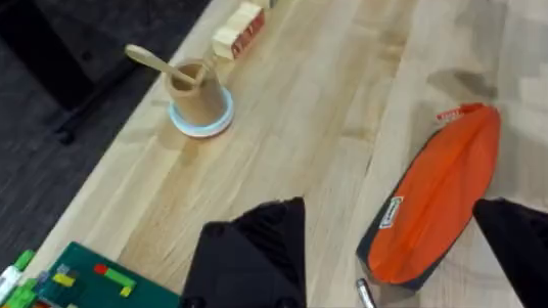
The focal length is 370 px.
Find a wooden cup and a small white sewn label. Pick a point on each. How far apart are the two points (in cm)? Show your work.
Wooden cup: pixel (198, 99), depth: about 42.5 cm
Small white sewn label: pixel (396, 201), depth: about 39.4 cm
Gap in the image plane: about 24.6 cm
Depth gap = 42.5 - 39.4 = 3.1 cm
Straight-line distance = sqrt(gap in the image plane^2 + depth gap^2) = sqrt(24.6^2 + 3.1^2) = 24.8 cm
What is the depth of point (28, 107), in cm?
154.9
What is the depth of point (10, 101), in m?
1.57
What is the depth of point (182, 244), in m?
0.41
